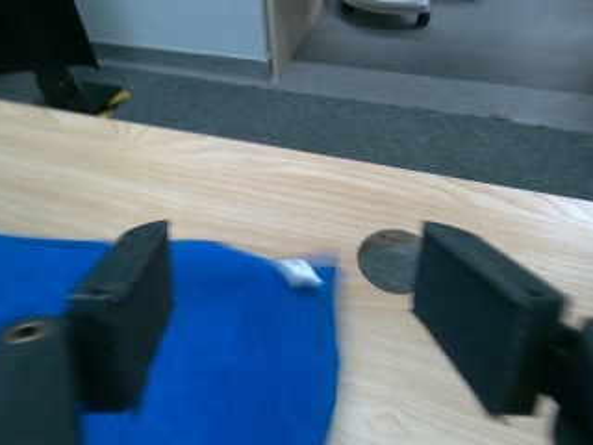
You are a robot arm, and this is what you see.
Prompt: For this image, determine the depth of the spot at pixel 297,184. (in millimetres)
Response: 309 mm.

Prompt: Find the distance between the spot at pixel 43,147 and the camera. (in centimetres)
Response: 35.2 cm.

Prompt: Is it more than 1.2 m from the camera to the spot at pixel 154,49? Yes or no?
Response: Yes.

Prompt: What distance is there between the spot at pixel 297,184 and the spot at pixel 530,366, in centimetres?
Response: 24.8 cm.

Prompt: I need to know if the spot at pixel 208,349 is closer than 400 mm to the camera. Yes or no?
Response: Yes.

